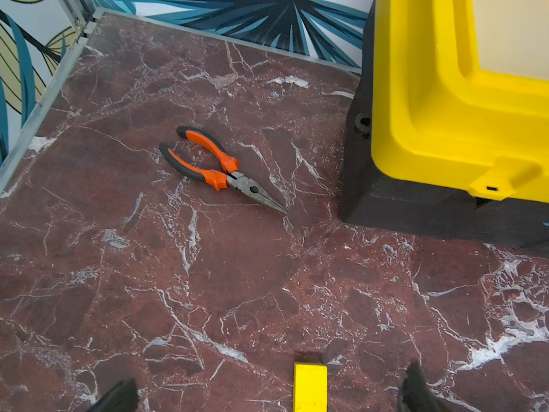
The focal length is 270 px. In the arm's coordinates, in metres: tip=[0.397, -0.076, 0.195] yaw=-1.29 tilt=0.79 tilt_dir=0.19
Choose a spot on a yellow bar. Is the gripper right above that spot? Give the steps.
Yellow bar: at (310, 375)
Going straight down, the gripper lands at: (249, 354)
Gap right in the picture ≈ 0.057 m
Gap up in the picture ≈ -0.016 m
Picture right, in the arm's axes = (cos(yaw), sin(yaw)) = (cos(-1.29), sin(-1.29)) = (0.277, -0.961)
Picture up, in the arm's axes = (-sin(yaw), cos(yaw)) = (0.961, 0.277)
Move = gap right × picture right + gap up × picture up = 0.057 × (0.277, -0.961) + (-0.016) × (0.961, 0.277) = (0.000, -0.059) m
Target = tip + move = (0.397, -0.076) + (0.000, -0.059) = (0.397, -0.135) m
Length of the move = √(0.000² + (-0.059)²) = 0.059 m
Lined up (within 0.02 m)? 0.059 ≥ 0.02, so no
